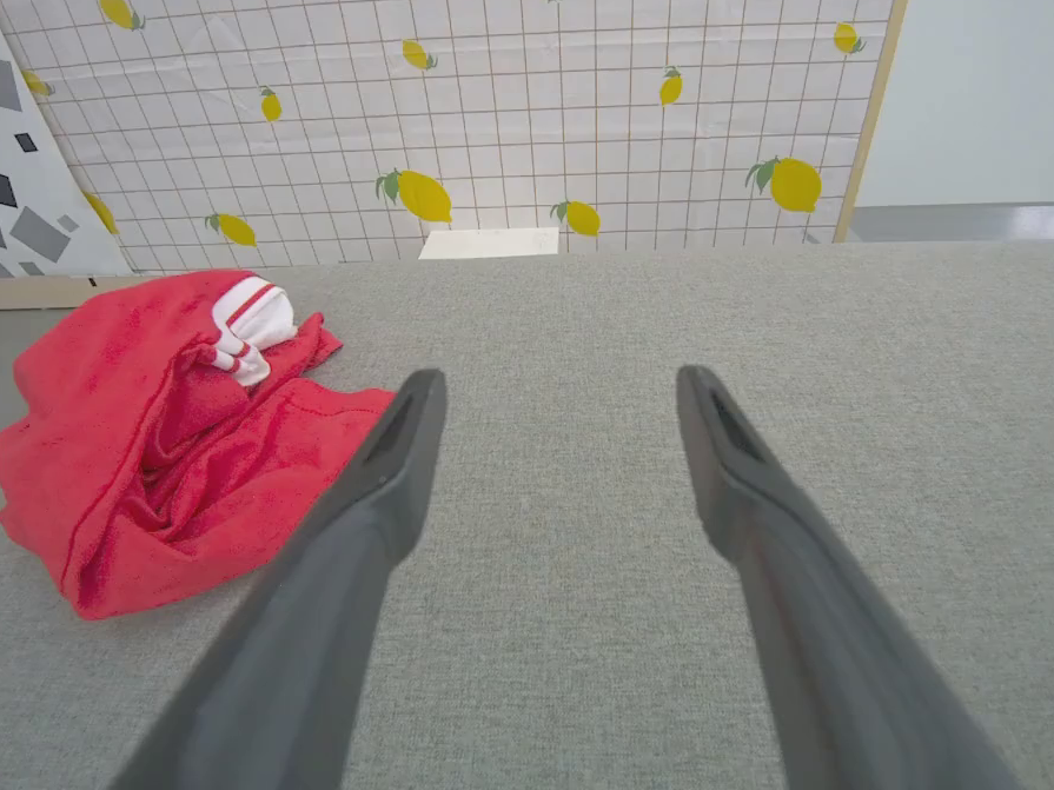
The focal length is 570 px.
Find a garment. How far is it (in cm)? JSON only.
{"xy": [176, 452], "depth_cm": 24.0}
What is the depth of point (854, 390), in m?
0.289
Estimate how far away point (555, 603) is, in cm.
21.3
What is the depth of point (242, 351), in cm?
26.2
